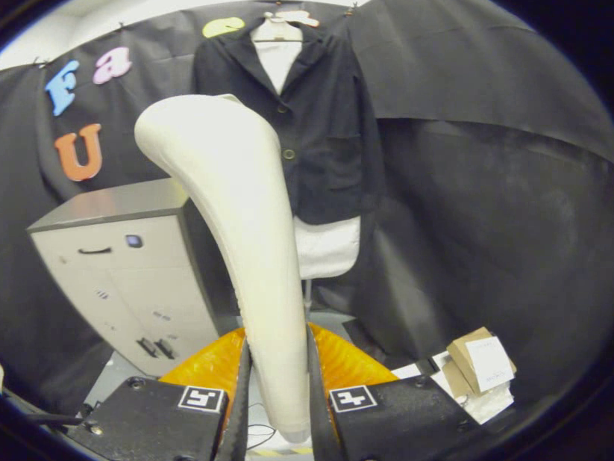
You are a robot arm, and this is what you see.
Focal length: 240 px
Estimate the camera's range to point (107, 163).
49.2 cm
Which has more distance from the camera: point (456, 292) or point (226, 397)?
point (456, 292)
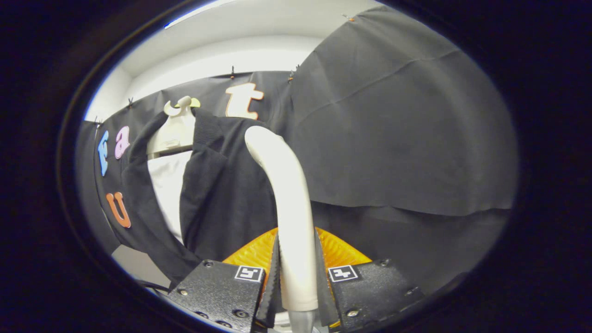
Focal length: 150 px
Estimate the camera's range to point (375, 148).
32.8 cm
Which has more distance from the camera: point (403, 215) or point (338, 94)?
point (338, 94)
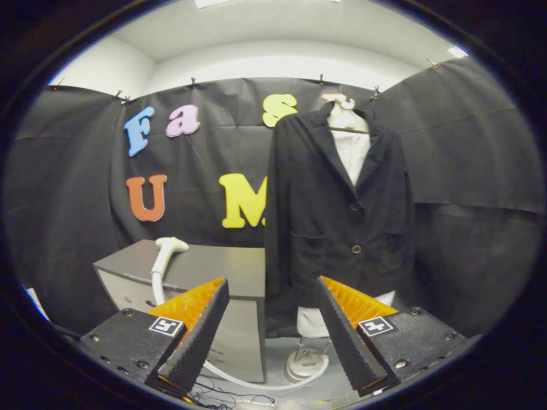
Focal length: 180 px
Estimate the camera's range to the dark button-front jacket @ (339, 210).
41.7 cm
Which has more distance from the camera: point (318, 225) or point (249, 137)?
point (249, 137)
